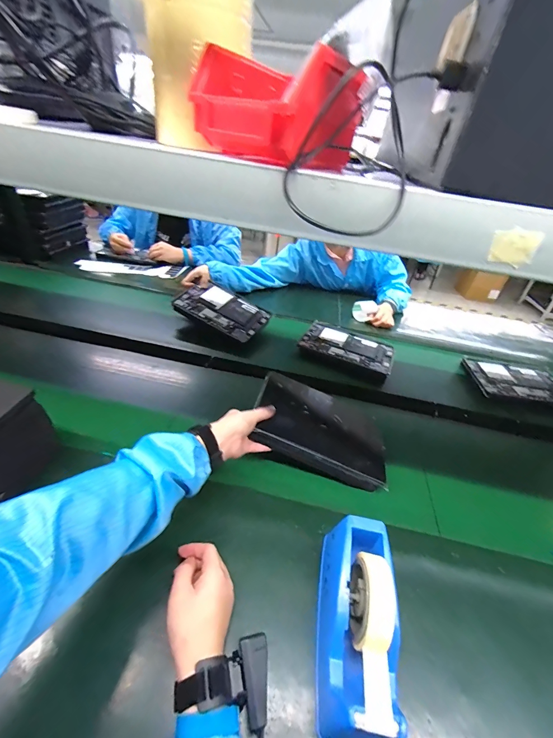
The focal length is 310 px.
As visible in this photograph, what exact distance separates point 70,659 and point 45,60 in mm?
662

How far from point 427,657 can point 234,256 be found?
4.335ft

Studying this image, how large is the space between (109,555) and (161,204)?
0.34 meters

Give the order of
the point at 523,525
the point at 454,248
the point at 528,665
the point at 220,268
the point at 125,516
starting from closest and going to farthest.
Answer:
the point at 454,248 → the point at 125,516 → the point at 528,665 → the point at 523,525 → the point at 220,268

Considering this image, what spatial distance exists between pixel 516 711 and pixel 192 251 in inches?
55.67

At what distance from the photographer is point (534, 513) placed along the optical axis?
562mm

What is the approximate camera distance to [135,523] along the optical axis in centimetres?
33.2

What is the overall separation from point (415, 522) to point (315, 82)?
0.57 m

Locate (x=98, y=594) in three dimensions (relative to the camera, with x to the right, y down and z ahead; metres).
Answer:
(-0.228, 0.290, 0.401)

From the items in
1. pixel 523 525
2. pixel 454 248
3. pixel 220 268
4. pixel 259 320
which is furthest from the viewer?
pixel 220 268

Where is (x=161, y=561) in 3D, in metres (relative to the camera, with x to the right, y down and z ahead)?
(-0.160, 0.268, 0.434)

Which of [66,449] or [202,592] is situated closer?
[202,592]

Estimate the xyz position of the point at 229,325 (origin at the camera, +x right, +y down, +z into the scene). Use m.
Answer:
(-0.132, -0.121, 0.871)

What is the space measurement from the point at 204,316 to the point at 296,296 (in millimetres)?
513

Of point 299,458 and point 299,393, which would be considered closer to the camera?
point 299,458

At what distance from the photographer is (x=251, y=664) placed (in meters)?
0.33

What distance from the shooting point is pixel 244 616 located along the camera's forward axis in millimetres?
405

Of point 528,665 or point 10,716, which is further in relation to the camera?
point 528,665

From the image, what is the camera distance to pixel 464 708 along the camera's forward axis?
35.2 cm

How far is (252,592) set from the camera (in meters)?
0.43

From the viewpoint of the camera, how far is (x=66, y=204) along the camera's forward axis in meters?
1.19

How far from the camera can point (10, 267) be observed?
1.23 m

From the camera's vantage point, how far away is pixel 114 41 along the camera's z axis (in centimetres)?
44.8
